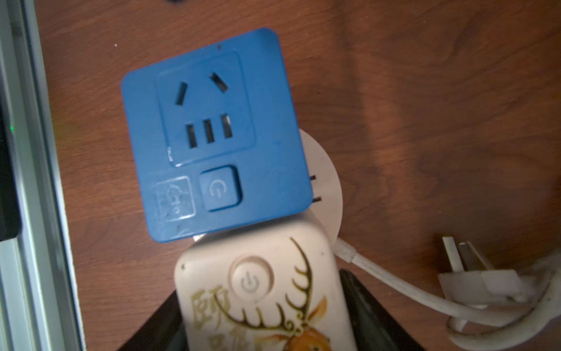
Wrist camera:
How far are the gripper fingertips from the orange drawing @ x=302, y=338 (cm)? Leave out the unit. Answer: 3.9
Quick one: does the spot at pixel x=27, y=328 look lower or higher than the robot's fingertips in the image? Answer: lower
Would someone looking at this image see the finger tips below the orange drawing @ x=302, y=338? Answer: no
